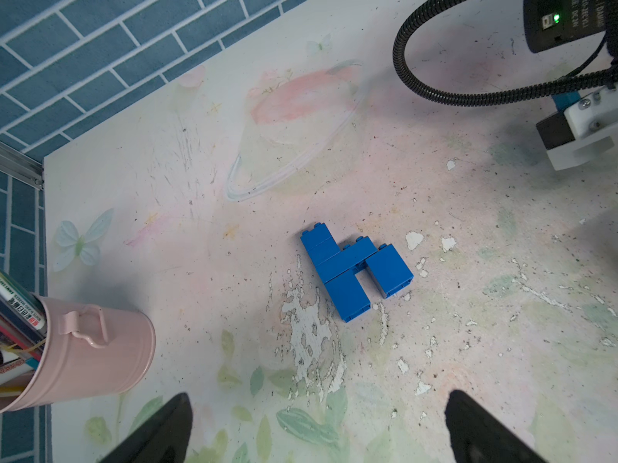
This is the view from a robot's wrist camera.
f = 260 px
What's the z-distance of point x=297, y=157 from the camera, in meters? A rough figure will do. Point x=297, y=157 has a depth from the camera of 0.36 meters.
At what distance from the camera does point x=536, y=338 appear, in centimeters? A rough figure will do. The estimated depth of point x=536, y=338 from the camera is 23 centimeters.
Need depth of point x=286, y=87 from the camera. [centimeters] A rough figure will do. From where the picture was taken, point x=286, y=87 is about 42 centimeters away.
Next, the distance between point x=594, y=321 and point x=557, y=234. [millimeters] The distance of point x=594, y=321 from point x=557, y=234 is about 80 millimeters.
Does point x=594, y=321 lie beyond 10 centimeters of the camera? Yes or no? yes
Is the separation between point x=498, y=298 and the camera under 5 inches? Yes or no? no
